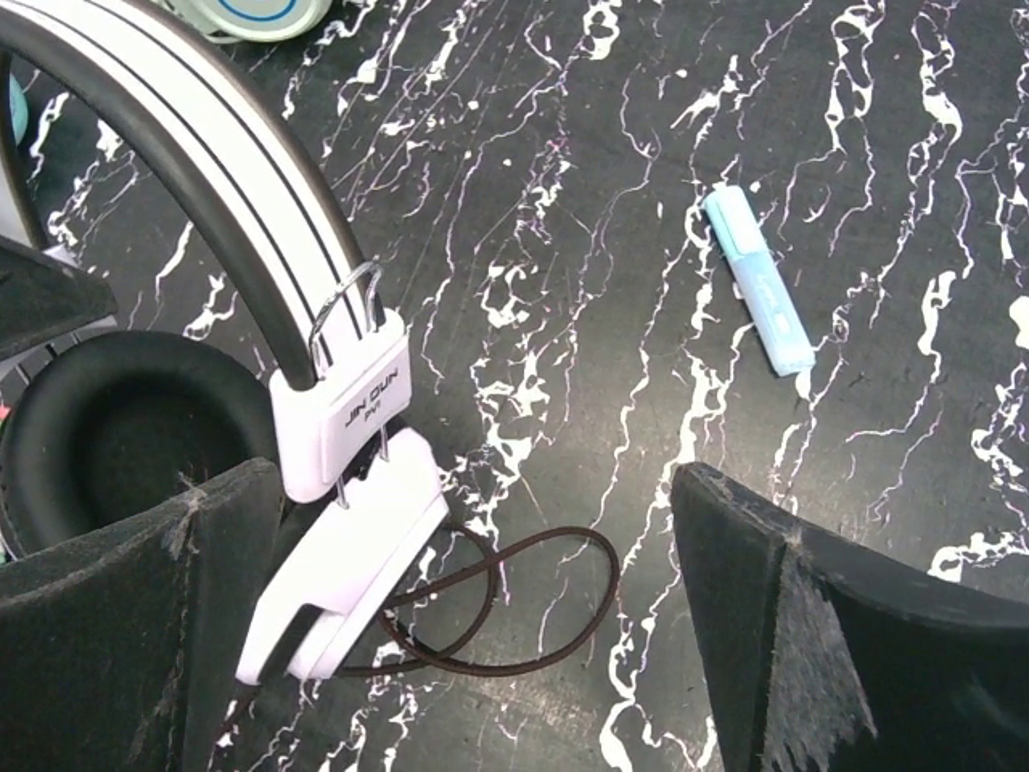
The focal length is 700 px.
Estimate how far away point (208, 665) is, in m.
0.112
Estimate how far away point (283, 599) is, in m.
0.190
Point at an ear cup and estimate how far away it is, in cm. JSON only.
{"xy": [140, 417], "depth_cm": 25.0}
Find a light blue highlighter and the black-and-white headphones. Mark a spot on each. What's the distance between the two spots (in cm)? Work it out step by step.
Light blue highlighter: pixel (727, 209), depth ≈ 41.0 cm
Black-and-white headphones: pixel (118, 49), depth ≈ 14.6 cm
Difference in the image plane ≈ 21.4 cm
Depth difference = 41.0 − 14.6 = 26.4 cm
Distance = √(difference in the image plane² + depth difference²) = √(21.4² + 26.4²) = 34.0 cm
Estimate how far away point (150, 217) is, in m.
0.475
